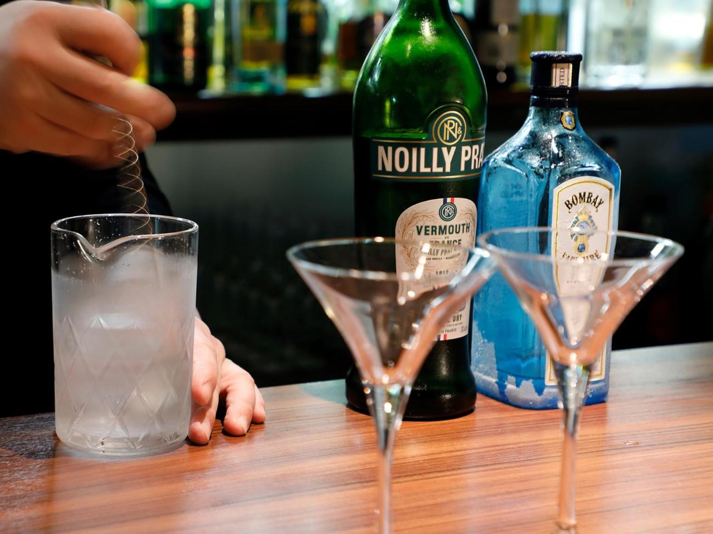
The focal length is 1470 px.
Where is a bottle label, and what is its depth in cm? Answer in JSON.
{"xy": [583, 244], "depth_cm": 100.8}
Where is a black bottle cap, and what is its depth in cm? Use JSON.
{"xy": [555, 74], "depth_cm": 106.3}
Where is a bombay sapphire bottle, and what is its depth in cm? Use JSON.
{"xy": [538, 197], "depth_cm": 105.8}
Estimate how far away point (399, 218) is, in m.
1.046
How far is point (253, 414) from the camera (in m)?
1.035
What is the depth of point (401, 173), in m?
1.042
